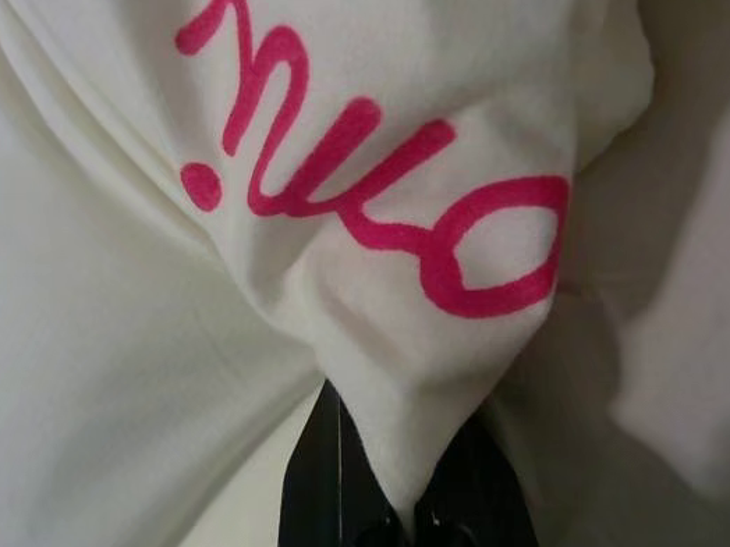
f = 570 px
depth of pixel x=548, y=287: 0.06 m
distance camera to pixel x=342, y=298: 0.07 m
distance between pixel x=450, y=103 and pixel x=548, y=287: 0.02 m
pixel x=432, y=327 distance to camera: 0.07 m
